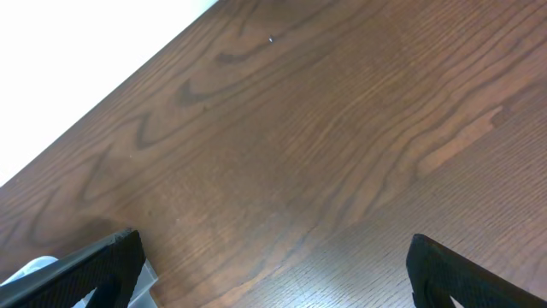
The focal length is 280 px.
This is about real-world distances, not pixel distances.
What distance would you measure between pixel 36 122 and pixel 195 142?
0.269 meters

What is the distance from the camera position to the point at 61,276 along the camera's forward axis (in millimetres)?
66

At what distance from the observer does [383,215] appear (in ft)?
1.111

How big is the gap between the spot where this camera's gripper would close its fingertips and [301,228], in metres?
0.272

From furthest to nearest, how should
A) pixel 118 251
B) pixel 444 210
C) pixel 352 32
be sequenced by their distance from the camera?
pixel 352 32, pixel 444 210, pixel 118 251

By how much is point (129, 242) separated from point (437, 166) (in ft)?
1.123

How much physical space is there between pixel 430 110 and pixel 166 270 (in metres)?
0.409

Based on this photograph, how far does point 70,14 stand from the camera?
1.132 ft

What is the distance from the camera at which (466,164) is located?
0.323m

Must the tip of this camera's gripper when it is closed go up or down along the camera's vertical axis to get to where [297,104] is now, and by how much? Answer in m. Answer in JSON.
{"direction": "up", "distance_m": 0.098}

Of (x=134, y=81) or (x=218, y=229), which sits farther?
(x=134, y=81)

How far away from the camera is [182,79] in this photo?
1.307 ft

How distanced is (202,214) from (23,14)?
32.6 centimetres

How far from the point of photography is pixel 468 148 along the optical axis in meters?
0.323

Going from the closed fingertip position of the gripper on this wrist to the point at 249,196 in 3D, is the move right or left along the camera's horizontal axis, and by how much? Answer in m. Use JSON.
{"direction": "left", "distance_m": 0.028}

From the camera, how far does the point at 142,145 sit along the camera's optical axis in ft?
1.334

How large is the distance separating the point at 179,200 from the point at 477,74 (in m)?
0.412

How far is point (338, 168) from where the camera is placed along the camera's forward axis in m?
0.351

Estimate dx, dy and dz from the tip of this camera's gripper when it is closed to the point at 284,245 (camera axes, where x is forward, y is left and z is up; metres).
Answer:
(0.266, -0.017, -0.086)

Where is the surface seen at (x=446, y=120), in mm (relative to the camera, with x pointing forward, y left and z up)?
(329, -210, 39)

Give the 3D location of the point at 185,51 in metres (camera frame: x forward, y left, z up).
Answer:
(0.399, 0.123, 0.146)

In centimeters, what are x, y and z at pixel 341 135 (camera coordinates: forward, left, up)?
(35.2, -8.9, 2.2)

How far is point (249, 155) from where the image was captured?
1.228 ft

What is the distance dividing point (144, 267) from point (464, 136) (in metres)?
0.453

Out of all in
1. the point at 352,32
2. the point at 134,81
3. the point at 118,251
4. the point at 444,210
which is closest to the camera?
the point at 118,251

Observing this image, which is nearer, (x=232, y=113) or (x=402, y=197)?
(x=402, y=197)

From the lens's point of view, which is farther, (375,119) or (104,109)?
(104,109)
